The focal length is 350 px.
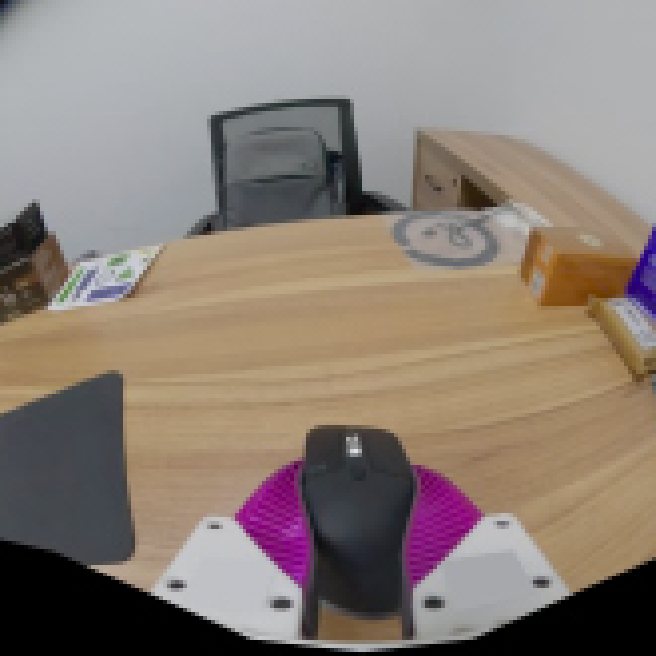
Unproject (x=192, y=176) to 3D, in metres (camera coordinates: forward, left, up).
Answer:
(1.474, 0.665, 0.723)

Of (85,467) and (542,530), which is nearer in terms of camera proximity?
(542,530)

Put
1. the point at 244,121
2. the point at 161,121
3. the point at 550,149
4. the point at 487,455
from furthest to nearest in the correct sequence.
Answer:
the point at 161,121
the point at 550,149
the point at 244,121
the point at 487,455

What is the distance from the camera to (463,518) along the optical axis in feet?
0.312

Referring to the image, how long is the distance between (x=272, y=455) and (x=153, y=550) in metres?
0.129

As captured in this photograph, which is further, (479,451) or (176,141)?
(176,141)

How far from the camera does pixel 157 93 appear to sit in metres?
1.155

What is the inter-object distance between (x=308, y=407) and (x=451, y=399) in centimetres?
12.2

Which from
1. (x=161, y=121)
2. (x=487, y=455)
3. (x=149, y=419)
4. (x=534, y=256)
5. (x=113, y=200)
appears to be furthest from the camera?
(x=113, y=200)

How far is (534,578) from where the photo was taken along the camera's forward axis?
0.191 ft

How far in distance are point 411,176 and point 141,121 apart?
1.363m

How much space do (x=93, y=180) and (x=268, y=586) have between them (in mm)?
1973

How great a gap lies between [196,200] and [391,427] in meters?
1.634

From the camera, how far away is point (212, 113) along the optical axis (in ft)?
4.203

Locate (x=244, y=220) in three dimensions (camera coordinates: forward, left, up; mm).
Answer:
(825, 212, 267)

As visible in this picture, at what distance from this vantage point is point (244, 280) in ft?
1.409

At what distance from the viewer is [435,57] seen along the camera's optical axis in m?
1.146

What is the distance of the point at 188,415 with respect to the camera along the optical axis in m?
0.286

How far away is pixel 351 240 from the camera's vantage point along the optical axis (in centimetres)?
48.6

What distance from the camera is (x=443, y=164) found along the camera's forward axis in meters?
0.947

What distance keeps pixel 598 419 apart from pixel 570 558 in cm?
14.0

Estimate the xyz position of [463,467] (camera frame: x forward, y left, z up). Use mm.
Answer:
(234, -100, -105)

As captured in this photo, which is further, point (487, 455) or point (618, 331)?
point (618, 331)
